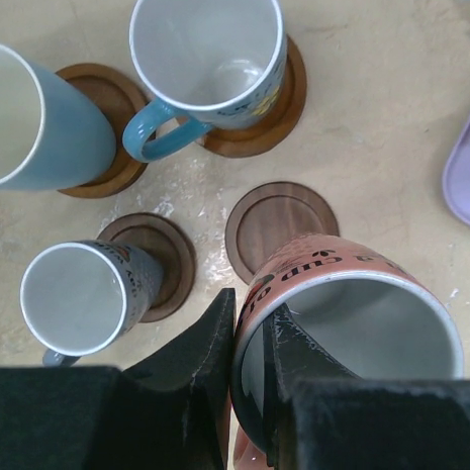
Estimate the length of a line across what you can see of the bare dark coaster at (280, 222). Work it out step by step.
Real size ≈ 8.5 cm
Edge pixels: (227, 248), (322, 197)
Size in pixels = √((322 - 227)² + (248 - 197)²) = 108 px
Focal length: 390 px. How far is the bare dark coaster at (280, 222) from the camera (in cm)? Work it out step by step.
Depth = focal length × real size / size in pixels = 390 × 8.5 / 108 = 30.7 cm
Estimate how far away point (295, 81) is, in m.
0.300
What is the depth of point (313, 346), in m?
0.090
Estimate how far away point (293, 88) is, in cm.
30.1
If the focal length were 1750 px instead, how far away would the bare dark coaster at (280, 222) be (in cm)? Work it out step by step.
Depth = focal length × real size / size in pixels = 1750 × 8.5 / 108 = 137.7 cm
